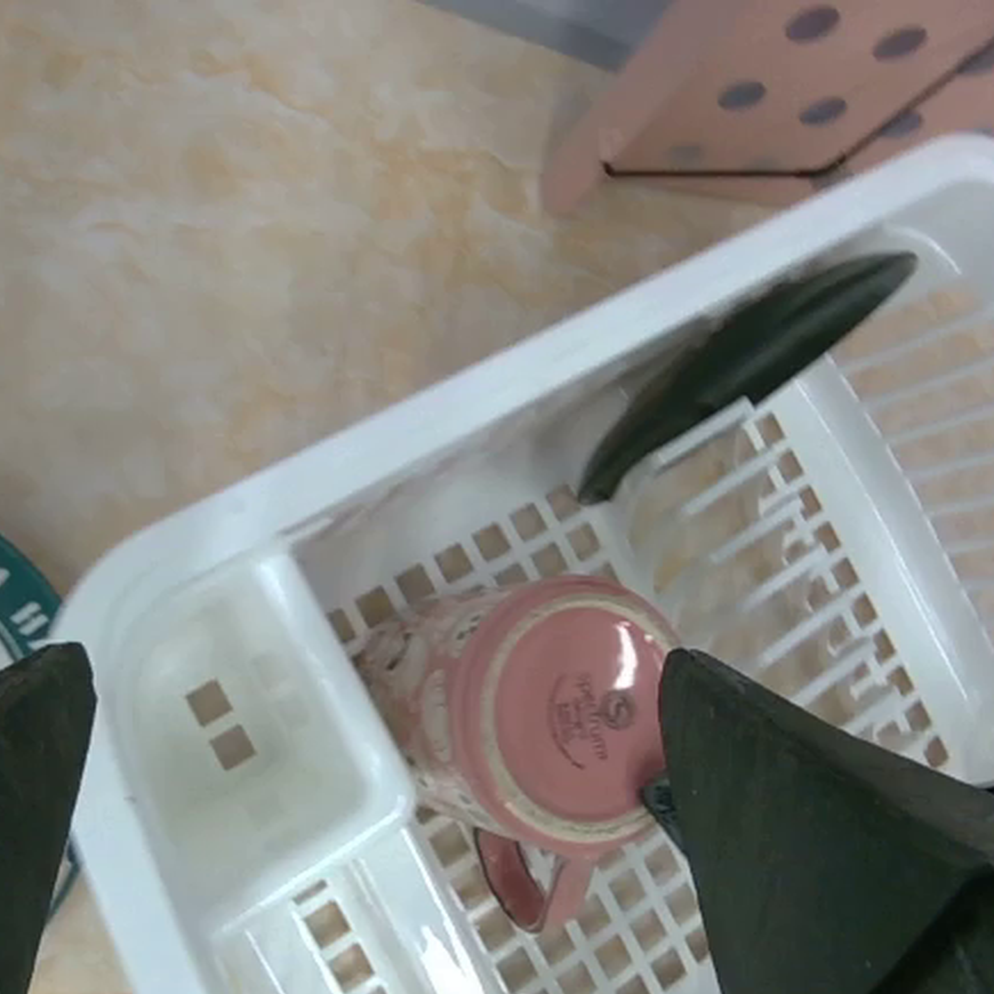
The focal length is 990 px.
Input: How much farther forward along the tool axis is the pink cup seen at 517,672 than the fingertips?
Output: 83 mm
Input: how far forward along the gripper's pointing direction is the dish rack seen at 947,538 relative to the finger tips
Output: 225 mm
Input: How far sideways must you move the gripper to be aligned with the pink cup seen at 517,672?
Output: 45 mm to the right
